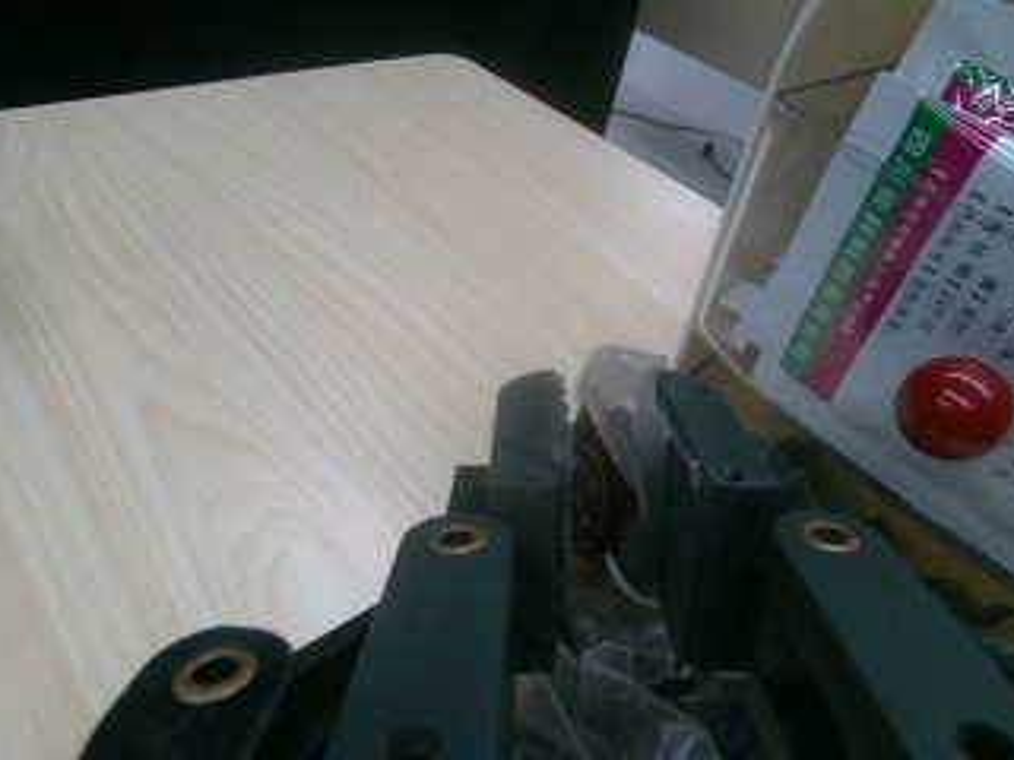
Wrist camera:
the red ball width estimate: 17mm
